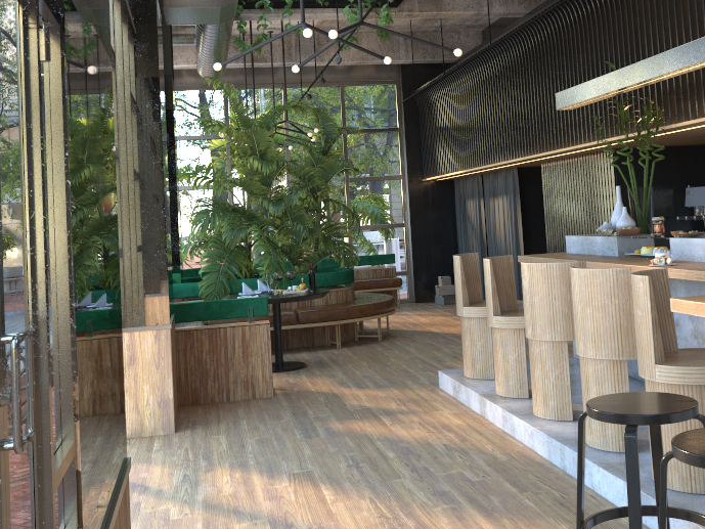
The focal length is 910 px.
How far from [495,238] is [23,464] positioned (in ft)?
38.3

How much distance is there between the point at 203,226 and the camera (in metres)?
10.7

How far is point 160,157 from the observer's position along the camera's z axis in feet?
22.0

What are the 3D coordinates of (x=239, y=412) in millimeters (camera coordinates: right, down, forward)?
(-873, 1146, 7356)

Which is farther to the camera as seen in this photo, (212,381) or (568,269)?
(212,381)

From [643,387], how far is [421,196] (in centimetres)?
901

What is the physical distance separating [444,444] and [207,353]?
2646 millimetres

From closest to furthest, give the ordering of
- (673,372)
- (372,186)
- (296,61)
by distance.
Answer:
(673,372) → (296,61) → (372,186)

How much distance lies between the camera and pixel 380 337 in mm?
10931

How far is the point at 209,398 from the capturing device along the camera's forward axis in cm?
783

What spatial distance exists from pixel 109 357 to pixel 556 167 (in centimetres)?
901

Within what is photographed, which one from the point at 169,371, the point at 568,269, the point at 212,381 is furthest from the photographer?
the point at 212,381

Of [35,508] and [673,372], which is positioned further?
[673,372]

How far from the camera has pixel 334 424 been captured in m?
6.72

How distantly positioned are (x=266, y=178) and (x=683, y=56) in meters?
6.41

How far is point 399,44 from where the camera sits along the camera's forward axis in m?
14.4

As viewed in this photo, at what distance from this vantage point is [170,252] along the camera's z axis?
24.5 ft

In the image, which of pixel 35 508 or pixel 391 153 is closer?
pixel 35 508

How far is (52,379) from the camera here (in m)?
1.84

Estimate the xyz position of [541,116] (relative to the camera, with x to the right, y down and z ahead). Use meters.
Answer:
(2.09, -1.63, 9.83)

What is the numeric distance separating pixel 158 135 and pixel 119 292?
4.08 meters

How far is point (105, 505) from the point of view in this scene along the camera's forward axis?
226 cm

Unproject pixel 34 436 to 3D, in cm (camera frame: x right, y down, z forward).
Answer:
(-61, 33, 184)
